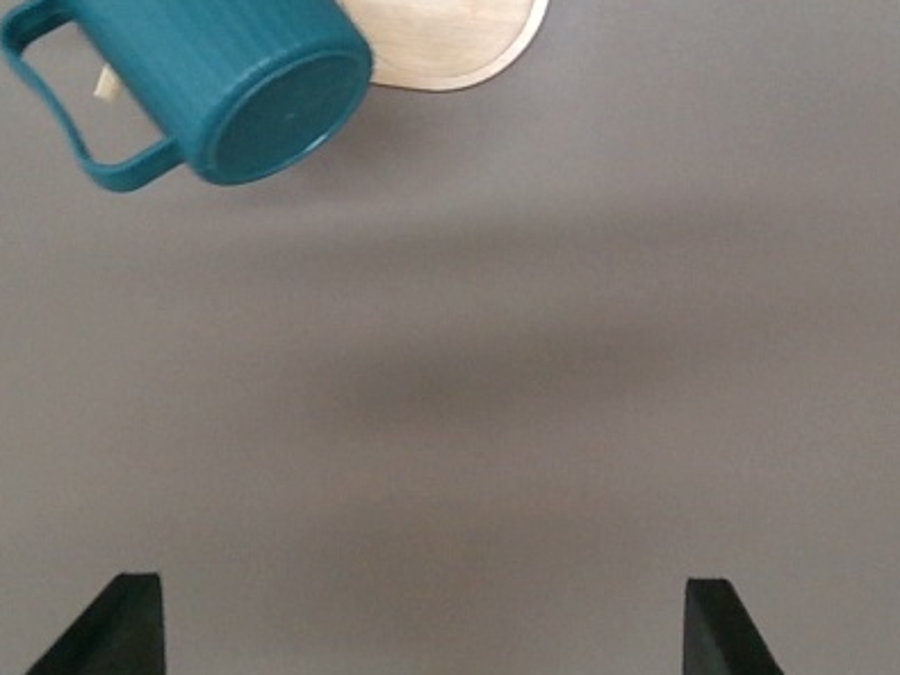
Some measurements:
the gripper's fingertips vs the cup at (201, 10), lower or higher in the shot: Lower.
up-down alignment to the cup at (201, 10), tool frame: Up by 131 millimetres.
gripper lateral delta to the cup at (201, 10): Left by 79 millimetres.
